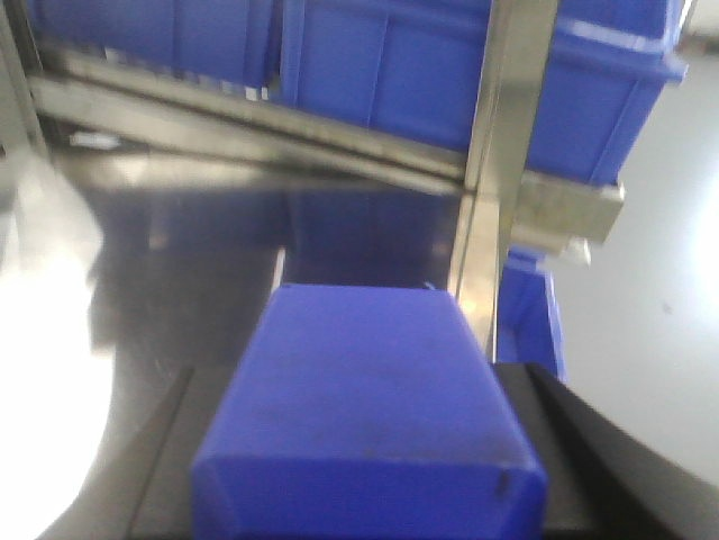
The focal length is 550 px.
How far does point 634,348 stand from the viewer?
153.3cm

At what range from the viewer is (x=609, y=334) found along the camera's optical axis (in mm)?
1577

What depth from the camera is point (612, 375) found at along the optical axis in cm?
144.5

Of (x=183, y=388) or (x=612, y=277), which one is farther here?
(x=612, y=277)

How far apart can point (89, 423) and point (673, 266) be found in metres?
1.942

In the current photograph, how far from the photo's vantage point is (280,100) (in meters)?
0.714

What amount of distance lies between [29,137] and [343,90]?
415 mm

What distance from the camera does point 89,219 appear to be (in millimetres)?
564

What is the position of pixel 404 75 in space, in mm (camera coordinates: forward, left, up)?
(661, -53, 211)

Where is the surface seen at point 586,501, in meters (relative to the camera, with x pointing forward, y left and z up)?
(0.077, -0.031, -0.034)

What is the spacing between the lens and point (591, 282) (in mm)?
1776

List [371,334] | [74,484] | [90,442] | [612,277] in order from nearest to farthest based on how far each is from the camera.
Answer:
1. [371,334]
2. [74,484]
3. [90,442]
4. [612,277]

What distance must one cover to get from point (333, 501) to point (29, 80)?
79.2 centimetres

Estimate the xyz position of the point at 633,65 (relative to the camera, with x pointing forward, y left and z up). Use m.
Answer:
(0.591, -0.288, 0.198)

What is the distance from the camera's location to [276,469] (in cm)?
6.6

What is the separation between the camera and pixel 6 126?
0.724 meters

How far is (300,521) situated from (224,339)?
14.90 inches

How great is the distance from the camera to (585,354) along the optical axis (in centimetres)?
150.4

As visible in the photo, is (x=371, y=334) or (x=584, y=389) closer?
(x=371, y=334)

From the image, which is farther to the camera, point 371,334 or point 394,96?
point 394,96

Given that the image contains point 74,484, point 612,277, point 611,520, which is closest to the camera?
point 611,520

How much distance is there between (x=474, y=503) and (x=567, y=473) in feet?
0.084

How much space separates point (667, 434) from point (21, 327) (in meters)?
1.352
